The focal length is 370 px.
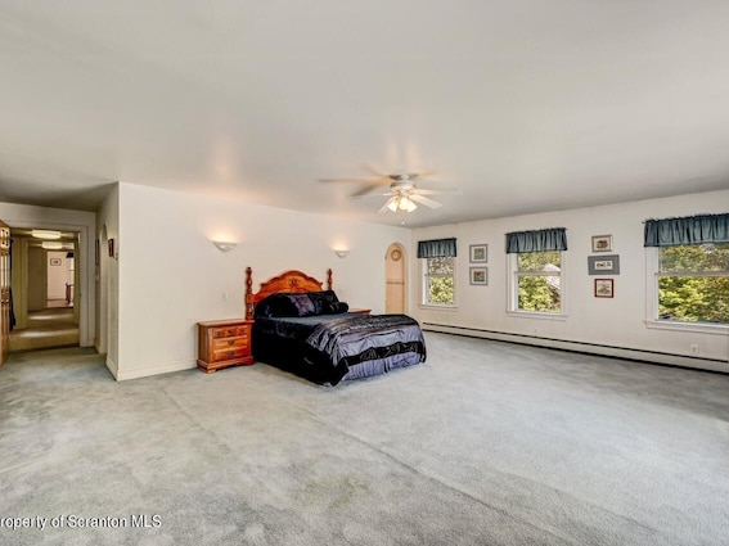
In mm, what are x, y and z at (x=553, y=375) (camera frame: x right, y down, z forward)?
(2432, 1329, 4888)

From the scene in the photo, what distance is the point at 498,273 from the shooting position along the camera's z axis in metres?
7.48

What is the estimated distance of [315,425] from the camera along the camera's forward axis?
316cm

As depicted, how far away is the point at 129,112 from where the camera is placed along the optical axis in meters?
2.55

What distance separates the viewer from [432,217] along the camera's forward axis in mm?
7288

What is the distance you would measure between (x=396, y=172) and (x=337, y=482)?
3.00m

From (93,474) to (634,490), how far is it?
11.1ft

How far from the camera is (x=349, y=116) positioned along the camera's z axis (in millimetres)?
2669

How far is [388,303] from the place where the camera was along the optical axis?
8483 millimetres

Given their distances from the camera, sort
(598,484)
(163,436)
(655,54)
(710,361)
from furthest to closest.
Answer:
1. (710,361)
2. (163,436)
3. (598,484)
4. (655,54)

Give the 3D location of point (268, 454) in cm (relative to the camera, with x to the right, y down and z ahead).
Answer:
(-70, 131, 264)

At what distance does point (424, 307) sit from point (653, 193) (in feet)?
15.4

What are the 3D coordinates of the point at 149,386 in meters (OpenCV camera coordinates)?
(-2.48, 1.30, 4.17)

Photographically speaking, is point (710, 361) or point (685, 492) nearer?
point (685, 492)

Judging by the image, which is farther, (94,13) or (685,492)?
(685,492)

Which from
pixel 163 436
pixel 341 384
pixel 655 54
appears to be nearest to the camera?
pixel 655 54

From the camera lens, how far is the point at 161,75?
6.85 feet

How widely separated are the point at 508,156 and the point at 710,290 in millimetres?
4095

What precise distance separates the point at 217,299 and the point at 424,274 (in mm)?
4997

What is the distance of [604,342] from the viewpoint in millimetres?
6153

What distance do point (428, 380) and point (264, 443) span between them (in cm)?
234

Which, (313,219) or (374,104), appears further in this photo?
(313,219)

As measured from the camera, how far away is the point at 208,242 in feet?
17.2
